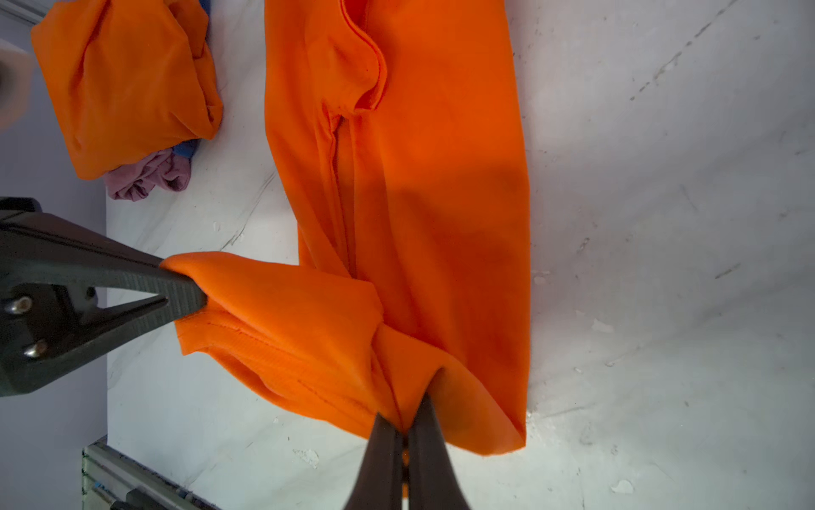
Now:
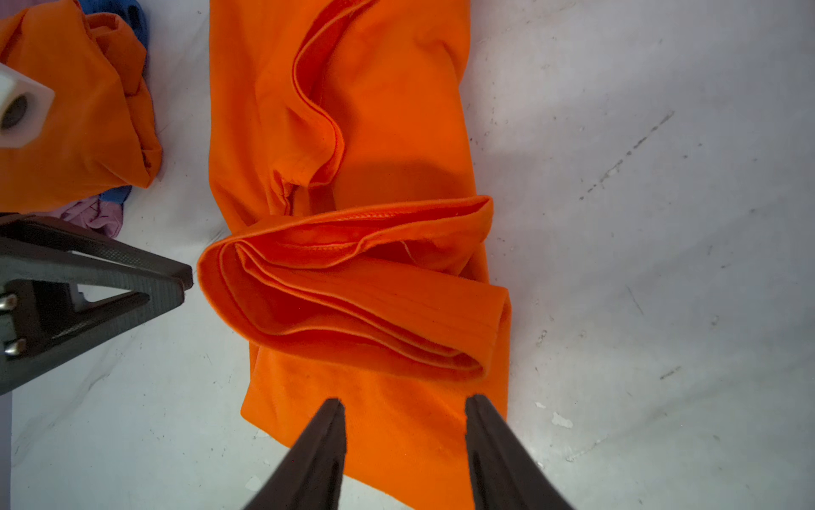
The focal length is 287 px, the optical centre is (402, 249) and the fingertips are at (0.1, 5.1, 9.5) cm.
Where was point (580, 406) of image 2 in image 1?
[622, 311]
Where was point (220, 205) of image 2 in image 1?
[272, 147]
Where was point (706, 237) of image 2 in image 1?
[779, 124]
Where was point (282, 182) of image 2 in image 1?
[328, 116]
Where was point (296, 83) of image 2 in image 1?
[343, 7]
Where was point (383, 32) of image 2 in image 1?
out of view
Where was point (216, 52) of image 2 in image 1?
[271, 2]
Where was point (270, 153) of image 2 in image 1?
[318, 89]
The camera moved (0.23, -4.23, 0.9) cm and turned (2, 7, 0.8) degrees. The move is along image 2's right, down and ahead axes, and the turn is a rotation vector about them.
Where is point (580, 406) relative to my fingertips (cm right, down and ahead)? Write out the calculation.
In image 1: (622, 311)
Lens distortion: small
Without the rotation = (622, 311) rotated by (-2, -7, -0.8) degrees = (573, 314)
Disparity in y = 314 - 406 = -92 px
Pixels from centre = 314 - 249 = 65 px
Depth = (focal length * move down - pixels from centre * move ahead) / disparity = (287 * (-4.23) - 65 * 0.9) / (-92) = (-1214.01 - 58.5) / (-92) = -1272.51 / (-92) = 13.8 cm
Right of the camera ≈ 8.6 cm
Down from the camera ≈ 7.1 cm
Offset = (right, down, depth) - fingertips = (8.6, 7.1, 13.8) - (0.1, 5.1, 9.5) = (8.5, 2.0, 4.3) cm
Between the fingers? no
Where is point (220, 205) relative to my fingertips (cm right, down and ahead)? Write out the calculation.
In image 1: (272, 147)
Lens distortion: small
Without the rotation = (272, 147) rotated by (-2, -7, -0.8) degrees = (227, 154)
Disparity in y = 154 - 205 = -51 px
Pixels from centre = 154 - 249 = -95 px
Depth = (focal length * move down - pixels from centre * move ahead) / disparity = (287 * (-4.23) - (-95) * 0.9) / (-51) = (-1214.01 - (-85.5)) / (-51) = -1128.51 / (-51) = 22.1 cm
Right of the camera ≈ -14.1 cm
Down from the camera ≈ -3.1 cm
Offset = (right, down, depth) - fingertips = (-14.1, -3.1, 22.1) - (0.1, 5.1, 9.5) = (-14.2, -8.2, 12.6) cm
Between the fingers? no
